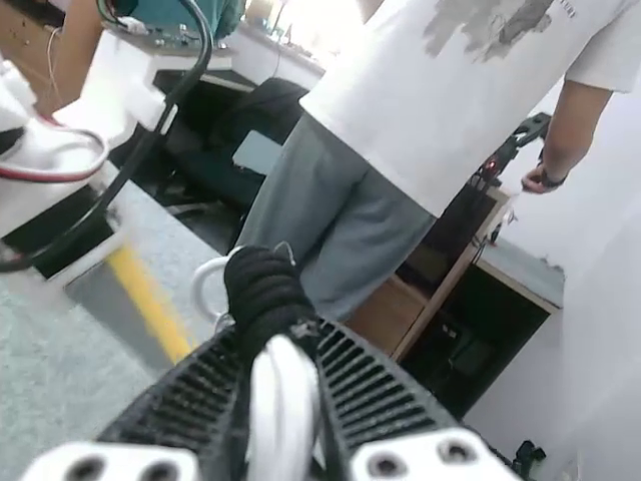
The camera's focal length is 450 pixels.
camera depth of pixel (521, 225): 170.8 centimeters
camera range to pixel (315, 393): 10.1 centimeters
distance pixel (521, 225) to pixel (315, 393): 178.6 centimeters
camera depth of pixel (356, 202): 85.9 centimeters
depth of pixel (200, 254): 64.7 centimeters
camera range to pixel (535, 18): 68.0 centimeters
